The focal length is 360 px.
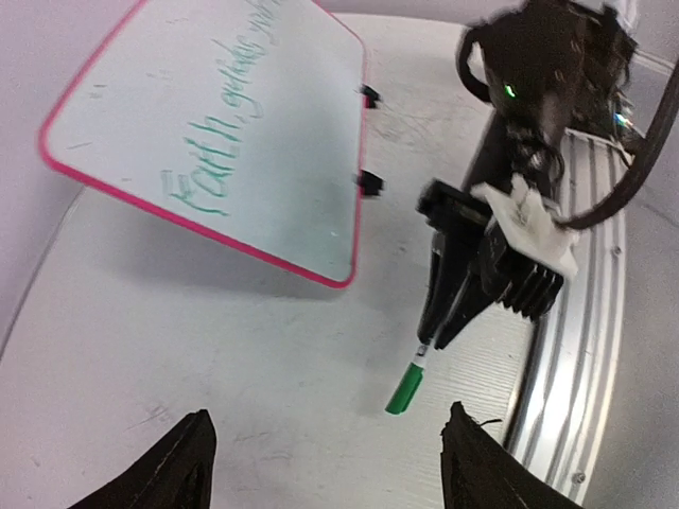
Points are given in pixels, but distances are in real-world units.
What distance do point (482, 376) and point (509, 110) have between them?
0.24 m

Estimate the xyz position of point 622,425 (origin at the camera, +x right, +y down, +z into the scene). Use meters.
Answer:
(0.286, 0.174, 0.243)

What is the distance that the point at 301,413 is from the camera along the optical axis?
324 mm

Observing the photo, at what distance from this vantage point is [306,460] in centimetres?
30.2

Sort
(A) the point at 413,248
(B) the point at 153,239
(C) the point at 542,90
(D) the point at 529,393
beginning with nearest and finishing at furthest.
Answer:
(C) the point at 542,90 < (D) the point at 529,393 < (A) the point at 413,248 < (B) the point at 153,239

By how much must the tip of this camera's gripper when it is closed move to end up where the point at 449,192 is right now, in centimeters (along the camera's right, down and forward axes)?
(7.2, -8.5, 11.6)

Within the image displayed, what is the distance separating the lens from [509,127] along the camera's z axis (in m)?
0.20

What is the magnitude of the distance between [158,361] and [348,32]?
54.1cm

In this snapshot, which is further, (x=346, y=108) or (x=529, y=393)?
(x=346, y=108)

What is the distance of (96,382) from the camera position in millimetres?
373

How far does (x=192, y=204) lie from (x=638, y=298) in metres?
0.45

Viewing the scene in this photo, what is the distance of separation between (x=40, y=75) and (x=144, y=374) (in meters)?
0.51

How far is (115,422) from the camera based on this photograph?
34.5 centimetres

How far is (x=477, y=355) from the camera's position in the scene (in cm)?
31.9

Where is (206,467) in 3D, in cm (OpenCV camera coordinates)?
(-3.8, 6.7, 9.3)

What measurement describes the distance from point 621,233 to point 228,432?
48.5 centimetres

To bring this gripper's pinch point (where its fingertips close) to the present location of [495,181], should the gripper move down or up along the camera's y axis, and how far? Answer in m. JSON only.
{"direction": "up", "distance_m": 0.094}

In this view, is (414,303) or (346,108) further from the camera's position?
(346,108)

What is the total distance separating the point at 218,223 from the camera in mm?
261

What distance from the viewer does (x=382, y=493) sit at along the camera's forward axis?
10.88 inches

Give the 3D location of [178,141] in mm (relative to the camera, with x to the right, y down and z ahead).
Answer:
(-116, -82, 253)

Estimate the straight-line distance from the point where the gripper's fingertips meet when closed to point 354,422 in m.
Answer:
0.25

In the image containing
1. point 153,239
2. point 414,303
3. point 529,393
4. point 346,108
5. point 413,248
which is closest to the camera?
point 529,393

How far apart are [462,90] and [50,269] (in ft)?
2.34

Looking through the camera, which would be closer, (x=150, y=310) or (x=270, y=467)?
(x=270, y=467)

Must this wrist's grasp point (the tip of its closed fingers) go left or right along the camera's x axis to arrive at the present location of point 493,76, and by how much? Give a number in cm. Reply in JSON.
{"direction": "right", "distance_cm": 8.4}

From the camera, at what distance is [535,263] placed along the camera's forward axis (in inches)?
5.08
